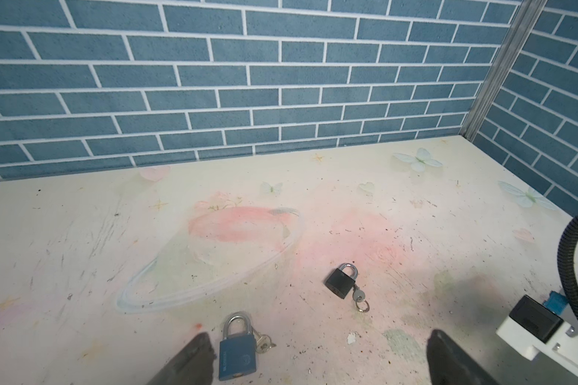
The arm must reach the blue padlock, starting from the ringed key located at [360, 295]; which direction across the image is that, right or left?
Left
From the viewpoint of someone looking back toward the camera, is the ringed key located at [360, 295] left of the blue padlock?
Yes
